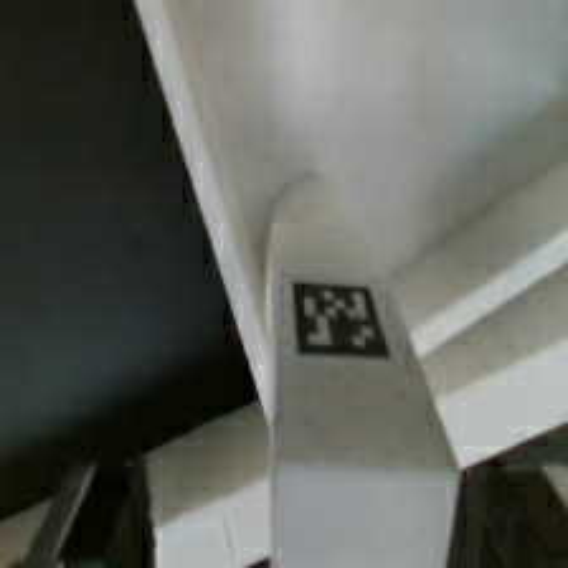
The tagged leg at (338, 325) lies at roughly 3.5 in from the camera.
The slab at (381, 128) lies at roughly 5.6 in from the camera.
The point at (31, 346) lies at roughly 6.3 in from the camera.
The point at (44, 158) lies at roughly 5.6 in from the camera.
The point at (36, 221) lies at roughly 5.8 in from the camera.
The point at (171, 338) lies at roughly 6.4 in from the camera.
